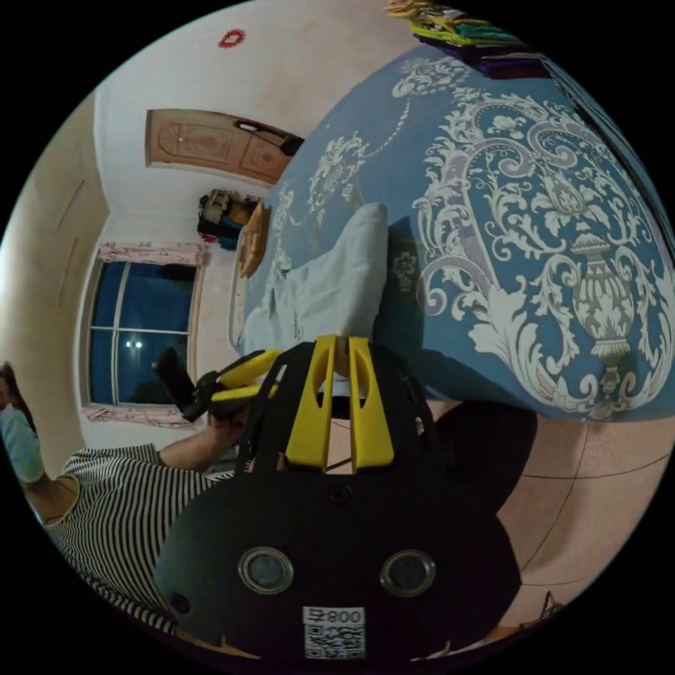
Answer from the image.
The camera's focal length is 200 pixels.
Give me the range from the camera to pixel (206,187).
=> Pixel (206,187) sits about 2497 millimetres away.
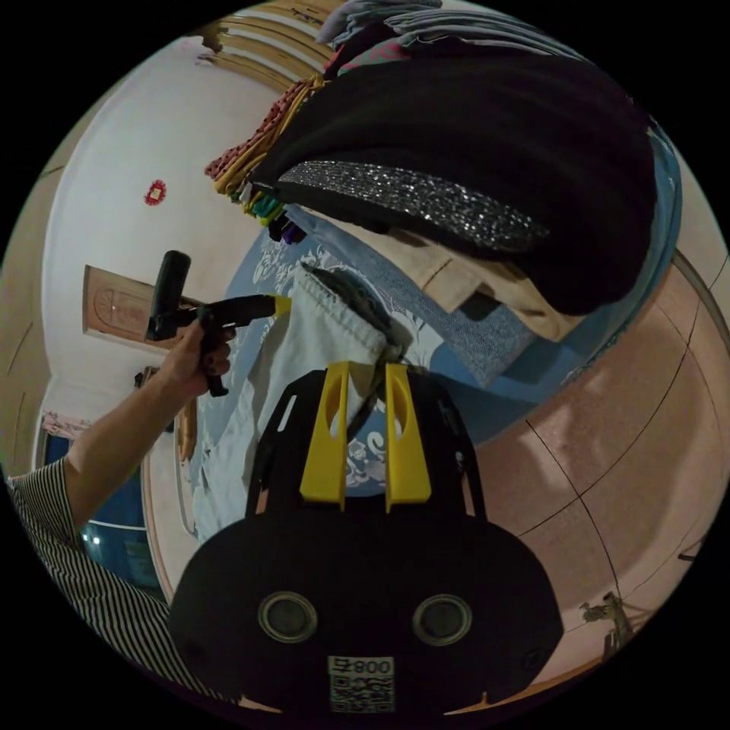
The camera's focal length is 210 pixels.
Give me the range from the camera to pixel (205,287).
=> Pixel (205,287) sits about 2537 millimetres away.
